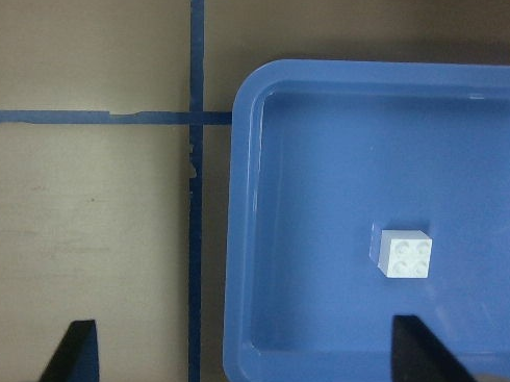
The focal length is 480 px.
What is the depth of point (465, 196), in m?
0.38
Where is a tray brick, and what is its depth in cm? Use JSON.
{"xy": [404, 251], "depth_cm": 36.5}
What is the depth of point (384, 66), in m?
0.33
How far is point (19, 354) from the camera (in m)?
0.40
